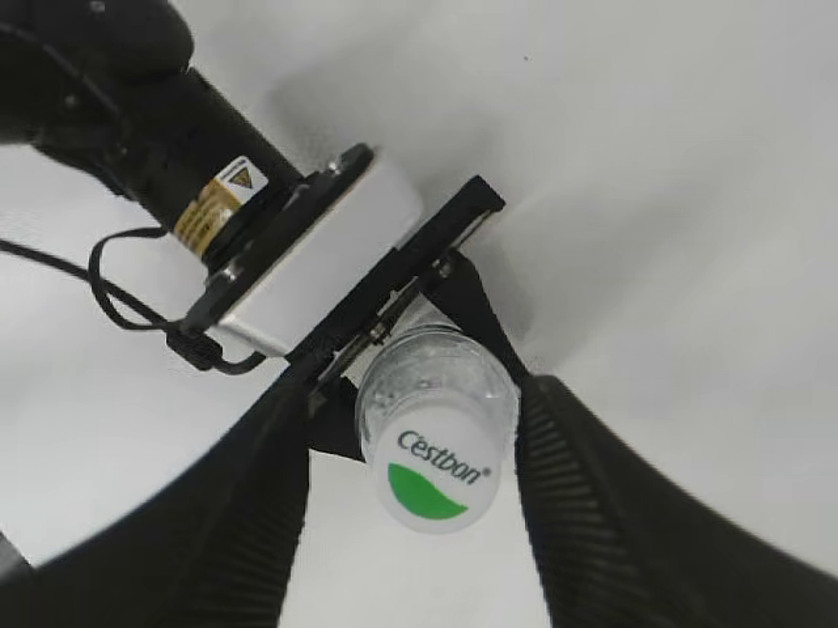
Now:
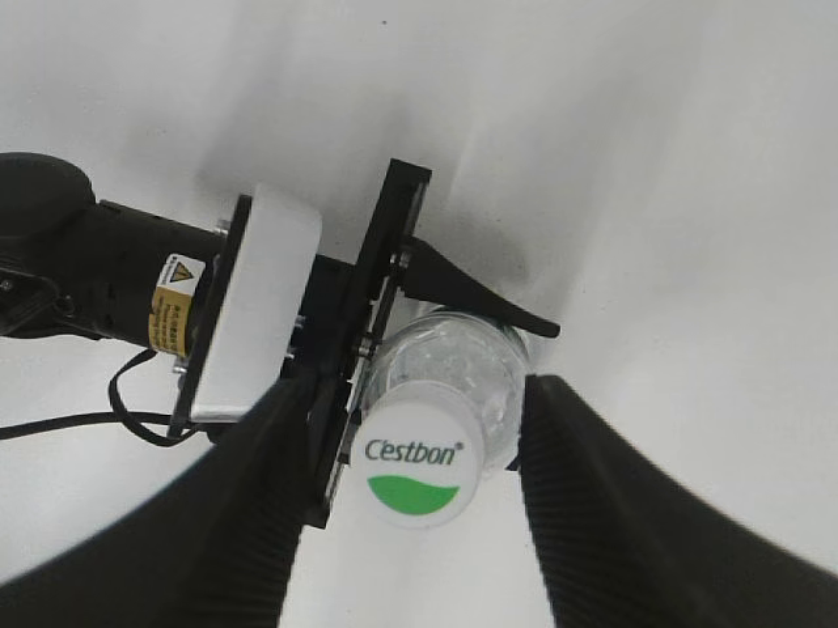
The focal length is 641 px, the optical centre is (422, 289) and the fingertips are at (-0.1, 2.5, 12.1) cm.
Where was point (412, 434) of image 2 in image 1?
[447, 442]
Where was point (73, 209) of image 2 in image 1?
[170, 67]
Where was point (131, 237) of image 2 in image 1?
[208, 119]
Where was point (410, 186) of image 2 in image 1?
[478, 208]
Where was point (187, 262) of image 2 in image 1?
[253, 171]
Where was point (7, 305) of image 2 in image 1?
[63, 120]
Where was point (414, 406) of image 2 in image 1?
[461, 418]
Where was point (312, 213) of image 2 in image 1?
[418, 199]
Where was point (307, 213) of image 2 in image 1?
[414, 197]
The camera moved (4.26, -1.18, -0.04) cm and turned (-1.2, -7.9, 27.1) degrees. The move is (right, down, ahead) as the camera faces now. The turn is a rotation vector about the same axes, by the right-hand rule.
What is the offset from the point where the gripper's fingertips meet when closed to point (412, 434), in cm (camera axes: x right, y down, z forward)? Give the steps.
Same point in image 1: (447, 442)
Lens distortion: small
With the camera's turn undone = (447, 442) rotated by (1.2, 7.9, -27.1) degrees = (599, 382)
Shift in x = 599 - 412 = 187 px
Pixels from centre = 599 - 422 = 177 px
Depth = (focal length · move right - pixels from centre · move ahead) / shift = (641 · 4.26 - 177 · (-0.04)) / 187 = (2730.66 - (-7.08)) / 187 = 2737.74 / 187 = 14.6 cm
Right of the camera = (x - centre x) · depth / focal length = (412 - 422) · 14.6 / 641 = -0.2 cm
Down from the camera = (y - centre y) · depth / focal length = (434 - 289) · 14.6 / 641 = 3.3 cm
Offset = (right, down, depth) - fingertips = (-0.2, 3.3, 14.6) - (-0.1, 2.5, 12.1) = (-0.1, 0.8, 2.5) cm
Is that point where the fingertips would close? no
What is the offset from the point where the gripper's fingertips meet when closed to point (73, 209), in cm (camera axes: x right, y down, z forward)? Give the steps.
Same point in image 1: (170, 67)
Lens distortion: small
With the camera's turn undone = (170, 67) rotated by (1.2, 7.9, -27.1) degrees = (192, 177)
Shift in x = 192 - 73 = 119 px
Pixels from centre = 192 - 422 = -230 px
Depth = (focal length · move right - pixels from centre · move ahead) / shift = (641 · 4.26 - (-230) · (-0.04)) / 119 = (2730.66 - 9.2) / 119 = 2721.46 / 119 = 22.9 cm
Right of the camera ≈ -12.3 cm
Down from the camera ≈ -2.8 cm
Offset = (right, down, depth) - fingertips = (-12.3, -2.8, 22.9) - (-0.1, 2.5, 12.1) = (-12.2, -5.3, 10.8) cm
Is that point where the fingertips would close? no
